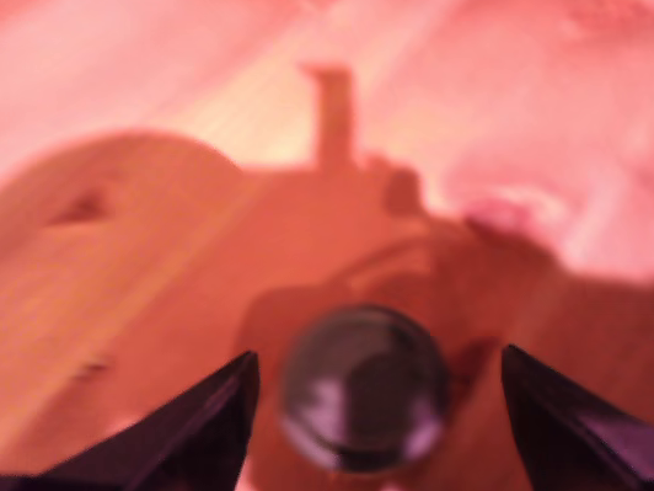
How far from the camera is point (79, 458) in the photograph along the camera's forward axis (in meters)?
0.088

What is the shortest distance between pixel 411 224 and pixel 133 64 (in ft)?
0.428

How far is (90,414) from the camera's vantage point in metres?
0.154

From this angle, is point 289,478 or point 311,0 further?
point 311,0

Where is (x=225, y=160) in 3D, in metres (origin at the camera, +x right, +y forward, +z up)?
(-0.036, 0.202, 0.030)

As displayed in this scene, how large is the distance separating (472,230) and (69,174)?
139mm

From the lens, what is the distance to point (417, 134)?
0.208m

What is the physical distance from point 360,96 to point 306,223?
0.206 feet

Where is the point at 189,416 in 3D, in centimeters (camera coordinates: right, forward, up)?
(-2.4, 10.0, -3.0)

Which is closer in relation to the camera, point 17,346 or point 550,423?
point 550,423

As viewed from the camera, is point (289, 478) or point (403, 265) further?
point (403, 265)

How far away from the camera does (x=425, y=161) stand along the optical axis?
20.0 centimetres

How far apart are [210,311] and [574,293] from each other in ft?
0.370

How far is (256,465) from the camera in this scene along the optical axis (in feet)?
0.479

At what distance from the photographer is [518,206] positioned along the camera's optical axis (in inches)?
7.44

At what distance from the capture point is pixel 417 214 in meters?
0.188

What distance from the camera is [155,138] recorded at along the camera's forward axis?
0.208 m
